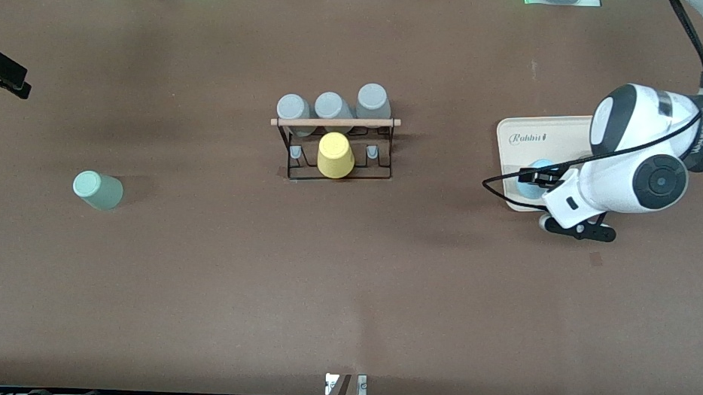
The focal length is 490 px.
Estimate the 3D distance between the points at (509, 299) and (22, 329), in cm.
100.0
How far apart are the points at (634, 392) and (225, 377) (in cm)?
80.5
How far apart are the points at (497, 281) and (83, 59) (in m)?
1.105
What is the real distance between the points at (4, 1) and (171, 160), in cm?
64.9
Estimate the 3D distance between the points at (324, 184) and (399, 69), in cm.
34.0
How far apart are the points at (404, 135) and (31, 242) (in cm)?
85.2
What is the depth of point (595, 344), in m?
0.994
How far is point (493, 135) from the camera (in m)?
1.138
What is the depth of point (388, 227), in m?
1.070
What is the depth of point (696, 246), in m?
1.056
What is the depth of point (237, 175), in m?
1.110
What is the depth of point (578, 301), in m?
1.018
